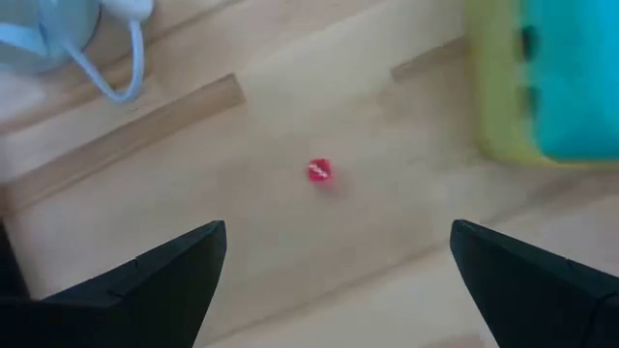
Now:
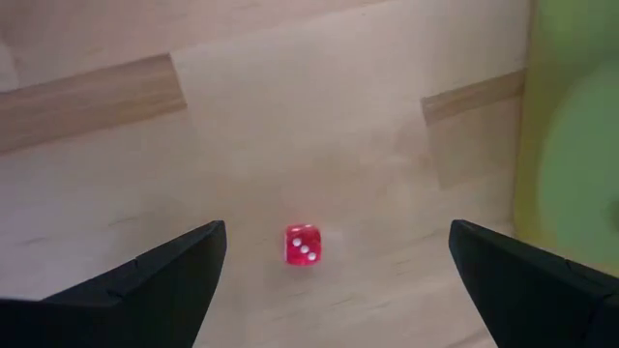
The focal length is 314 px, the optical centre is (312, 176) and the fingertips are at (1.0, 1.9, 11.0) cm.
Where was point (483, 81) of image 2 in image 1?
[433, 48]
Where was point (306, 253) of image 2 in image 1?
[321, 174]
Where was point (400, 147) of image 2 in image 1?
[381, 101]
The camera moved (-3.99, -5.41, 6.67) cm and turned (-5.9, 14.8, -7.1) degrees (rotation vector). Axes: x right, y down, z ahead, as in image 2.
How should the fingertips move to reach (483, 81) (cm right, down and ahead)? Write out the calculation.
In image 1: (433, 48)
Lens distortion: small
Without the rotation = (433, 48) rotated by (5.9, -14.8, 7.1) degrees = (366, 30)
Disparity in x = 366 − 483 = -117 px
Pixels from centre = 366 − 312 = 54 px
Depth = (focal length × move right − pixels from centre × move ahead) / disparity = (314 × (-3.99) − 54 × 6.67) / (-117) = (-1252.86 − 360.18) / (-117) = -1613.04 / (-117) = 13.8 cm
Right of the camera = (x − centre x) × depth / focal length = (483 − 312) × 13.8 / 314 = 7.5 cm
Down from the camera = (y − centre y) × depth / focal length = (81 − 176) × 13.8 / 314 = -4.2 cm
Offset = (right, down, depth) − fingertips = (7.5, -4.2, 13.8) − (1.0, 1.9, 11.0) = (6.5, -6.1, 2.8) cm
Would the fingertips close on that exact spot? no
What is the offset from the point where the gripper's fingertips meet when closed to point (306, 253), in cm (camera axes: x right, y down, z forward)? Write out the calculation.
In image 1: (321, 174)
Lens distortion: small
Without the rotation = (321, 174) rotated by (5.9, -14.8, 7.1) degrees = (241, 137)
Disparity in y = 137 − 253 = -116 px
Pixels from centre = 137 − 176 = -39 px
Depth = (focal length × move down − pixels from centre × move ahead) / disparity = (314 × (-5.41) − (-39) × 6.67) / (-116) = (-1698.74 − (-260.13)) / (-116) = -1438.61 / (-116) = 12.4 cm
Right of the camera = (x − centre x) × depth / focal length = (306 − 312) × 12.4 / 314 = -0.2 cm
Down from the camera = (y − centre y) × depth / focal length = (253 − 176) × 12.4 / 314 = 3.0 cm
Offset = (right, down, depth) − fingertips = (-0.2, 3.0, 12.4) − (1.0, 1.9, 11.0) = (-1.2, 1.1, 1.4) cm
Would the fingertips close on that exact spot? maybe
